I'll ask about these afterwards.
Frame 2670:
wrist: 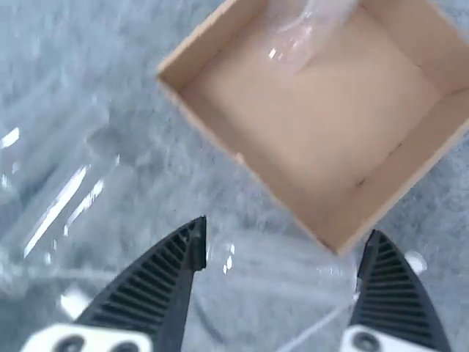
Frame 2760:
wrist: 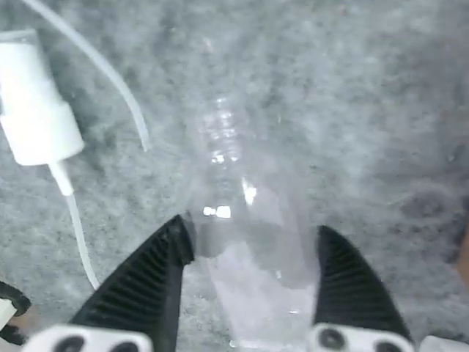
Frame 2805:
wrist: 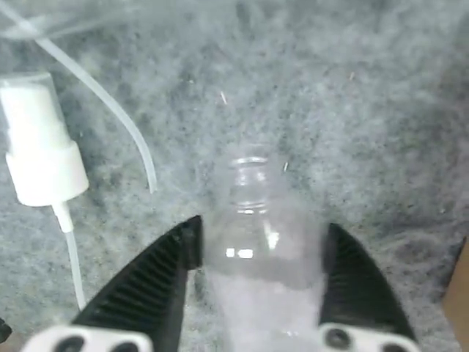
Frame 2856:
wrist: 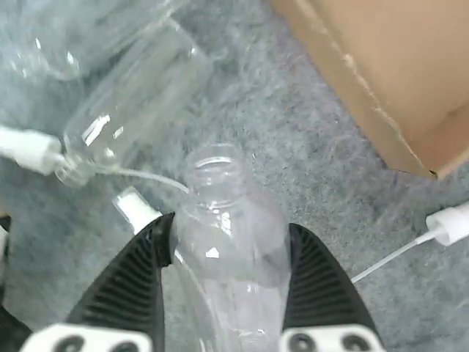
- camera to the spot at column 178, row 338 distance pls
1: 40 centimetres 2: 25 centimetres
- 2
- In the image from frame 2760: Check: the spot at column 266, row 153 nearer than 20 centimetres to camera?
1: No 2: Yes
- 2
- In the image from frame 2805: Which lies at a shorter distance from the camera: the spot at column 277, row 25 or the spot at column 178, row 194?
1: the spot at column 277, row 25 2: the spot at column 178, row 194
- 1
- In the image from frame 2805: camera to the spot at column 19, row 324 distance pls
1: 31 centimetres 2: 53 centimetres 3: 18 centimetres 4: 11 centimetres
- 3
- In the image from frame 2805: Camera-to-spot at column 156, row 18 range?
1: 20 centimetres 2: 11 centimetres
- 2
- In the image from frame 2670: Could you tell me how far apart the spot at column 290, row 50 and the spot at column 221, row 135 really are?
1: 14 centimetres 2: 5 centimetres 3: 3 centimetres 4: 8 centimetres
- 4
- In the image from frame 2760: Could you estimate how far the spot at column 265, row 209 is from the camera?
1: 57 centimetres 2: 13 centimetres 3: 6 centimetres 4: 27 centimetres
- 2
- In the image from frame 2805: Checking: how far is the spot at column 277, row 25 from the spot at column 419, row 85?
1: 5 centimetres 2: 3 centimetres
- 1
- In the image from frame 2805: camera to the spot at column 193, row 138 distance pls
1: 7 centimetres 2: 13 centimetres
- 2
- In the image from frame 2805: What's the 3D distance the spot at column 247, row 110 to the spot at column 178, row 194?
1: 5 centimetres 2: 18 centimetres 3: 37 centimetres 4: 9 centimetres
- 1
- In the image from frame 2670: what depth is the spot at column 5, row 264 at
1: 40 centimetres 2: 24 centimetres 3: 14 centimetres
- 2
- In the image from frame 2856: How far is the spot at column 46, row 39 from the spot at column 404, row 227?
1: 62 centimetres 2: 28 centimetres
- 2
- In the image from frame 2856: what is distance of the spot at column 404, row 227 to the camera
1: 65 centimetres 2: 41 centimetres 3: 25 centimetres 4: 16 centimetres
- 3
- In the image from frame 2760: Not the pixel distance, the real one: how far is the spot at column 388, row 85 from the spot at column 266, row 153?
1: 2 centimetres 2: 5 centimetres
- 2
